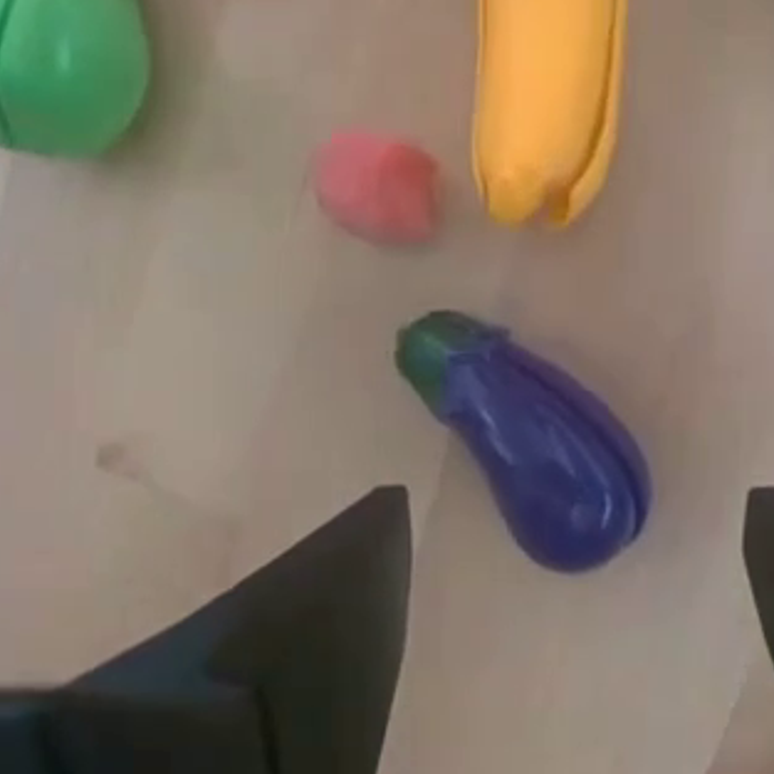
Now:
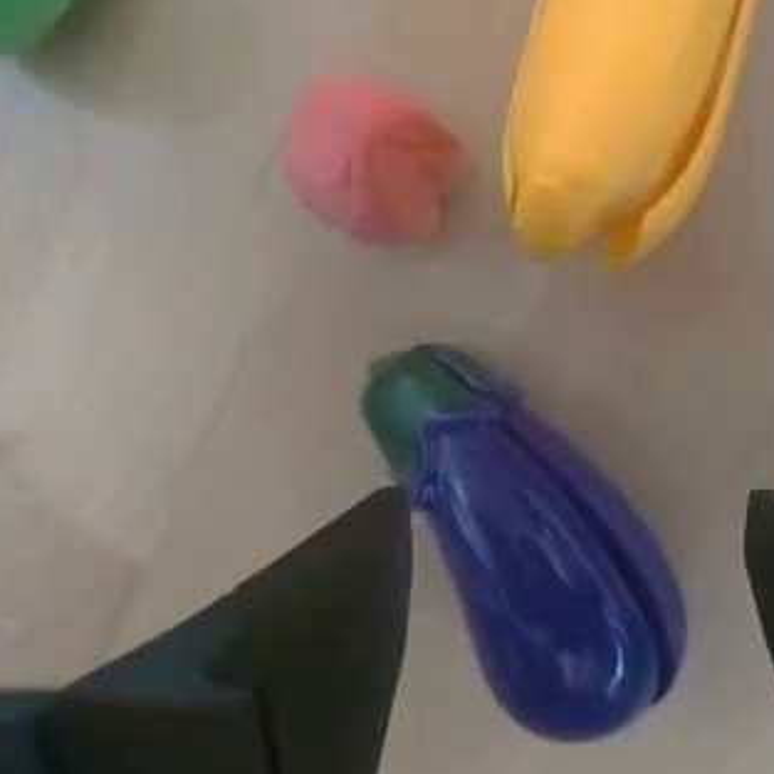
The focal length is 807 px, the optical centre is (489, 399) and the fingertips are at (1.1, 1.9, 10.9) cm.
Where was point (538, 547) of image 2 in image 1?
[545, 440]
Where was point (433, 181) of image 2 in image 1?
[425, 194]
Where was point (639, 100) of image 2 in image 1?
[558, 111]
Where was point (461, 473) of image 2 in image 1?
[479, 396]
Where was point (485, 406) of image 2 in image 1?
[486, 344]
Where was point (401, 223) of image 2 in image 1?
[407, 227]
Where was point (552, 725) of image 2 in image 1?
[563, 562]
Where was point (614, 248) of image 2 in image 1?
[557, 213]
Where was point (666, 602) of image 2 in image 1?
[635, 463]
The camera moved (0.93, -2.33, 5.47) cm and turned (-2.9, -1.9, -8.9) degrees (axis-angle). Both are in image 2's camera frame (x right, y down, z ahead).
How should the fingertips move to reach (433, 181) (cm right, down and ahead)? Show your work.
Same point in image 1: (425, 194)
Lens distortion: small
Corrected for the turn = (425, 194) rotated by (2.9, 1.9, 8.9) degrees = (487, 145)
Parallax in x = 487 − 433 = 54 px
Pixels from centre = 487 − 489 = -2 px
Depth = (focal length × move right − pixels from centre × move ahead) ÷ parallax = (807 × 0.93 − (-2) × 5.47) ÷ 54 = (750.51 − (-10.94)) ÷ 54 = 761.45 ÷ 54 = 14.1 cm
Right of the camera = (x − centre x) × depth ÷ focal length = (433 − 489) × 14.1 ÷ 807 = -1.0 cm
Down from the camera = (y − centre y) × depth ÷ focal length = (181 − 399) × 14.1 ÷ 807 = -3.8 cm
From the fingertips = (right, down, depth) − fingertips = (-1.0, -3.8, 14.1) − (1.1, 1.9, 10.9) = (-2.1, -5.7, 3.2) cm
Between the fingers? no
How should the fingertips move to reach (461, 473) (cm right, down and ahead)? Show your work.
Same point in image 1: (479, 396)
Lens distortion: small
Corrected for the turn = (479, 396) rotated by (2.9, 1.9, 8.9) degrees = (509, 356)
Parallax in y = 356 − 473 = -117 px
Pixels from centre = 356 − 399 = -43 px
Depth = (focal length × move down − pixels from centre × move ahead) ÷ parallax = (807 × (-2.33) − (-43) × 5.47) ÷ (-117) = (-1880.31 − (-235.21)) ÷ (-117) = -1645.1 ÷ (-117) = 14.1 cm
Right of the camera = (x − centre x) × depth ÷ focal length = (461 − 489) × 14.1 ÷ 807 = -0.5 cm
Down from the camera = (y − centre y) × depth ÷ focal length = (473 − 399) × 14.1 ÷ 807 = 1.3 cm
From the fingertips = (right, down, depth) − fingertips = (-0.5, 1.3, 14.1) − (1.1, 1.9, 10.9) = (-1.6, -0.6, 3.2) cm
Between the fingers? no
